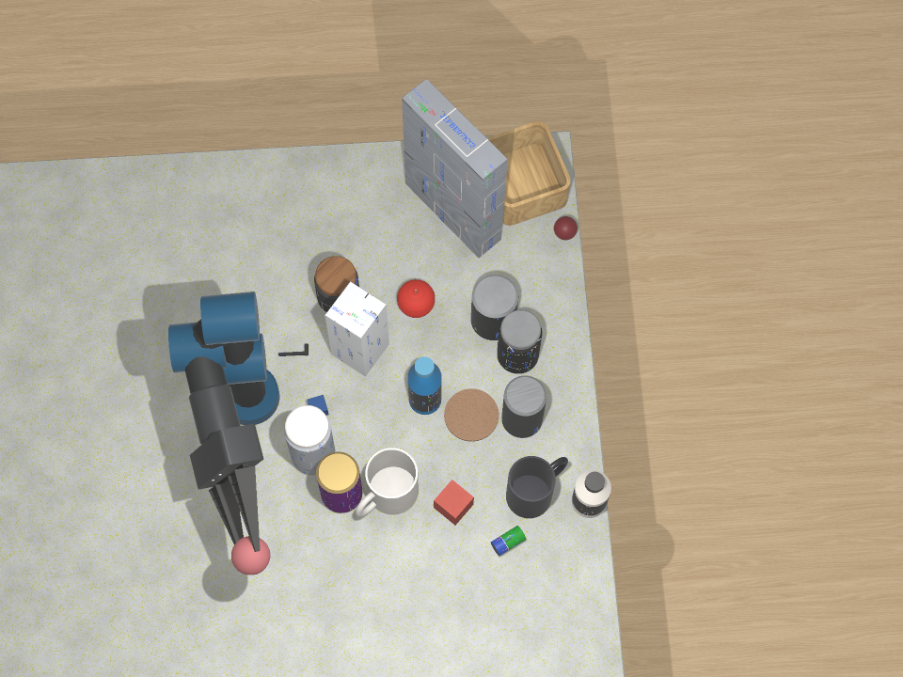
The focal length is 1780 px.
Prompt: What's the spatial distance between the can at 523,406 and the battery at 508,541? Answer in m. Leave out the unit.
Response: 0.21

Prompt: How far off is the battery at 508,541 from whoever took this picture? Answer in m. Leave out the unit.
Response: 2.77

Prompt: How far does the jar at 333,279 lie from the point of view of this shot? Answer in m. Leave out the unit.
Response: 2.84

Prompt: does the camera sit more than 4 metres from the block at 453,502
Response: no

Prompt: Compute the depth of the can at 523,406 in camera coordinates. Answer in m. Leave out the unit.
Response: 2.74

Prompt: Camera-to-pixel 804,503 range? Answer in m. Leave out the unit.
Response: 3.76

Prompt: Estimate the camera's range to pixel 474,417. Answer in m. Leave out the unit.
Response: 2.86

